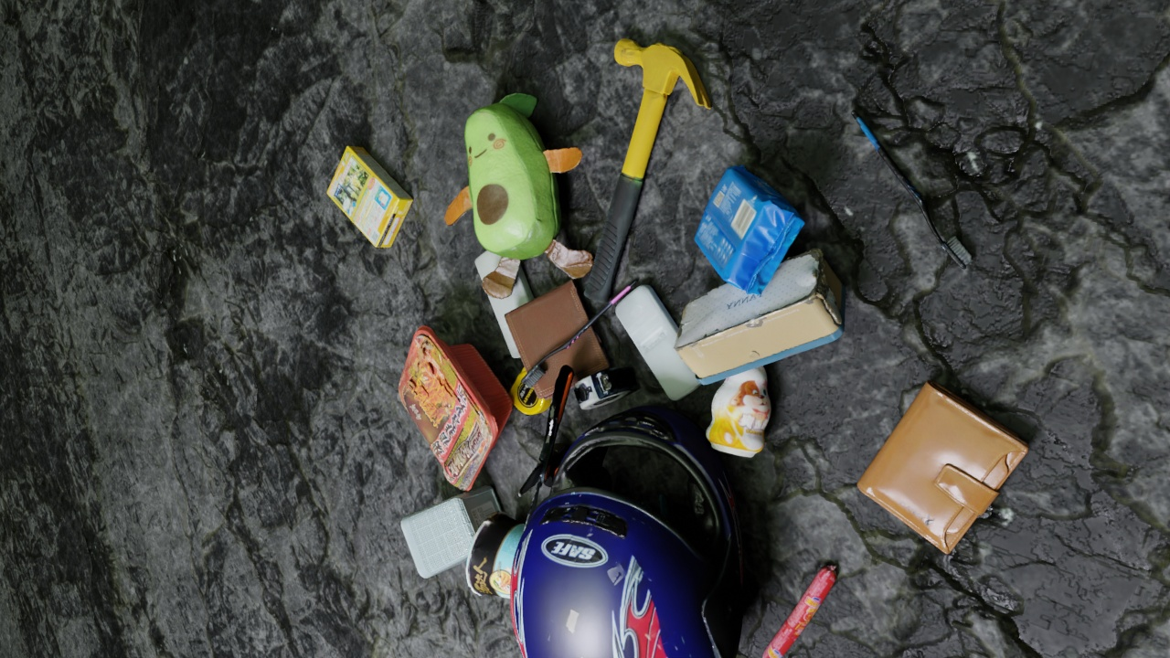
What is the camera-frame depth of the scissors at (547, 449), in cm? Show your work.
Edges: (573, 370), (529, 505)
Physical size across the line of sight ~ 16.5 cm
Size in pixels = sqrt((573 - 529)**2 + (505 - 370)**2) = 142 px
Focal length ~ 840 px
Depth = focal length * physical size / size in pixels = 840 * 16.5 / 142 = 97.6 cm
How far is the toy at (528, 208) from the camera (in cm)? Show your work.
Edges: (509, 94), (509, 296)
Physical size across the line of sight ~ 24.9 cm
Size in pixels = 296 - 94 = 202 px
Depth = focal length * physical size / size in pixels = 840 * 24.9 / 202 = 103.5 cm
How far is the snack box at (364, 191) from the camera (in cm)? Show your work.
Edges: (337, 164), (400, 230)
Physical size across the line of sight ~ 13.3 cm
Size in pixels = sqrt((400 - 337)**2 + (230 - 164)**2) = 91 px
Depth = focal length * physical size / size in pixels = 840 * 13.3 / 91 = 122.8 cm
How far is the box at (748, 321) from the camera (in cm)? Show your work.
Edges: (677, 352), (843, 287)
Physical size across the line of sight ~ 18.2 cm
Size in pixels = sqrt((843 - 677)**2 + (352 - 287)**2) = 178 px
Depth = focal length * physical size / size in pixels = 840 * 18.2 / 178 = 85.9 cm
